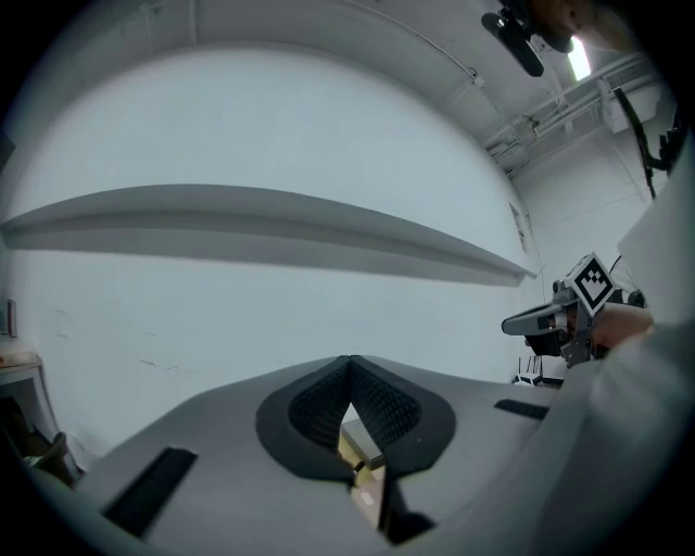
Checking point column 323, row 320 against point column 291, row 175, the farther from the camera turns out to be point column 323, row 320.
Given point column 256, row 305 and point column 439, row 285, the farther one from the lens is point column 439, row 285.
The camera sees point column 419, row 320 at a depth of 0.668 metres.
